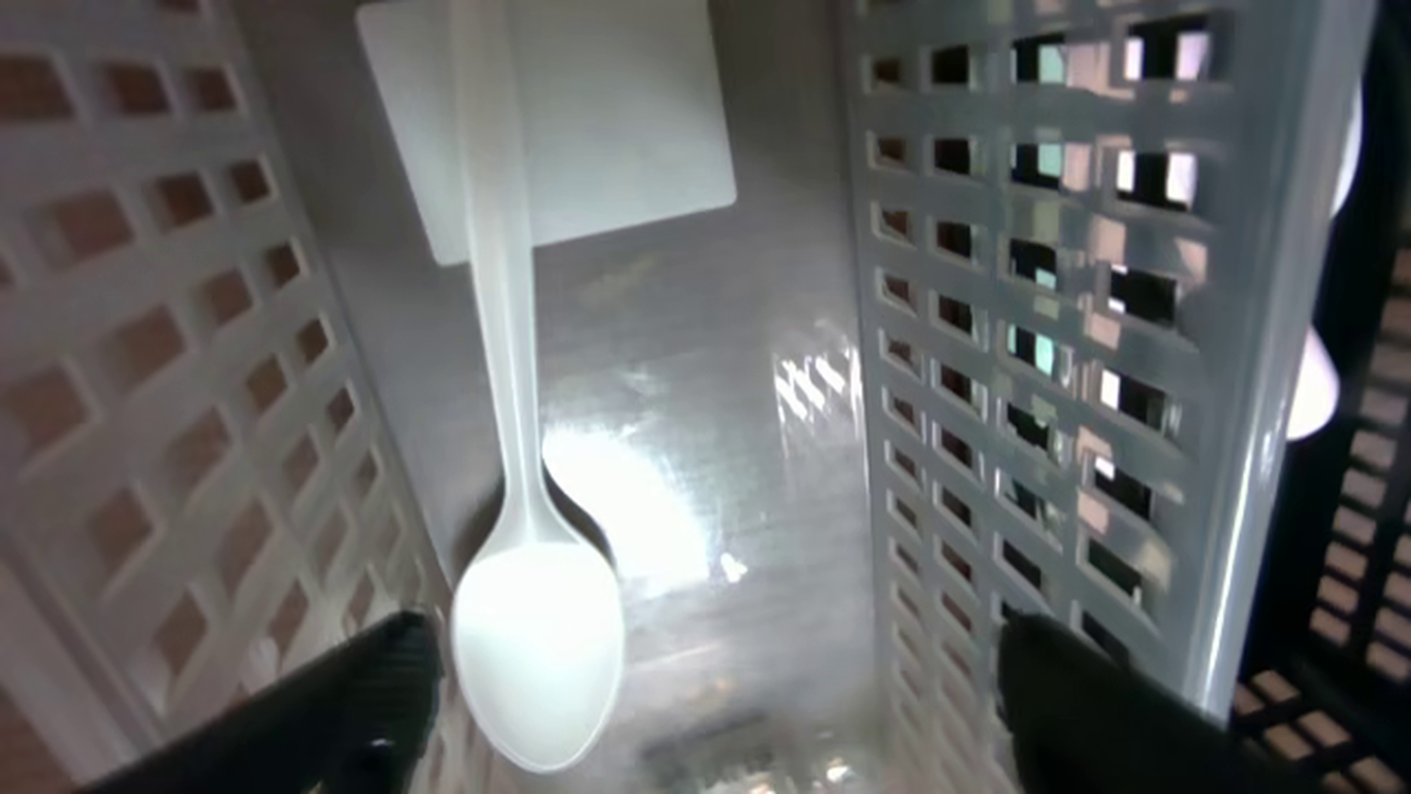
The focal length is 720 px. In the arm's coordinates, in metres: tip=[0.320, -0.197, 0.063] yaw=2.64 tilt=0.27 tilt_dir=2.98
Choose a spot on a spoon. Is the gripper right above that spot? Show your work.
Spoon: at (536, 609)
Spot straight below the gripper: (627, 438)
Error right in the image: about -0.023 m
Error up in the image: about -0.041 m
Image right, in the arm's axes = (cos(yaw), sin(yaw)) = (cos(2.64), sin(2.64)) = (-0.877, 0.481)
Image up, in the arm's axes = (-sin(yaw), cos(yaw)) = (-0.481, -0.877)
Move = error right * image right + error up * image up = -0.023 * (-0.877, 0.481) + (-0.041) * (-0.481, -0.877) = (0.040, 0.025) m
Target = tip + move = (0.320, -0.197) + (0.040, 0.025) = (0.360, -0.172) m
Distance to move = sqrt(0.040^2 + 0.025^2) = 0.047 m
Lined up (within 0.02 m)? 0.047 >= 0.02, so no
